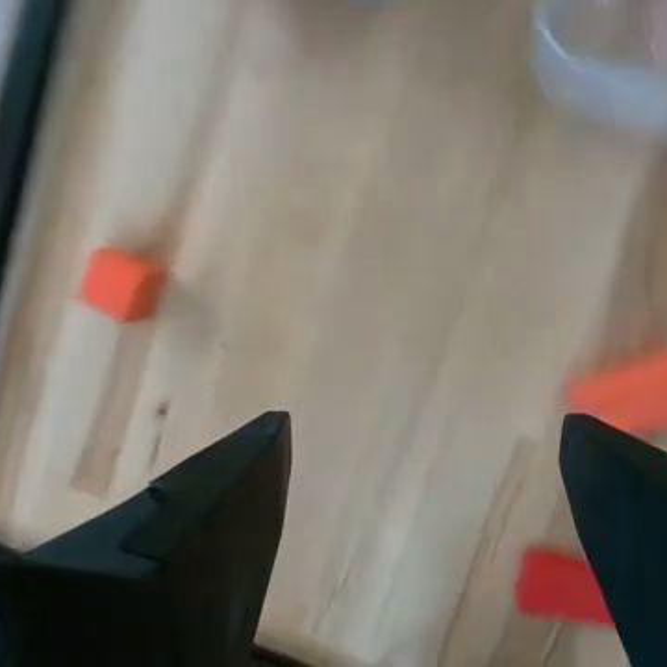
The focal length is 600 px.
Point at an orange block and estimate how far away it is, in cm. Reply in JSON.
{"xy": [121, 284], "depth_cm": 31.3}
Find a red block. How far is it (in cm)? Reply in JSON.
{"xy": [566, 584], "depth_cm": 32.2}
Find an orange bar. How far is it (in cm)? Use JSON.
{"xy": [640, 390], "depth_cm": 29.3}
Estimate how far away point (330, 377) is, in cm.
33.4
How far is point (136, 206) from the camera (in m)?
0.335
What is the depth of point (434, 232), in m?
0.320
